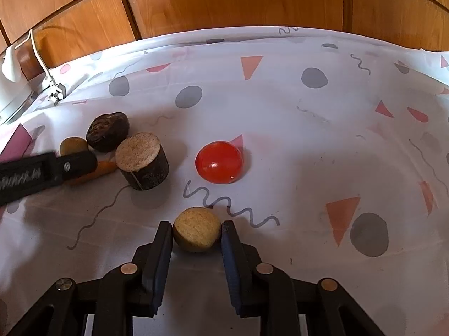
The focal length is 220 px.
### need width of the tan fruit
2.5 centimeters

### How far is the tan fruit from where the picture was taken?
10.9 centimeters

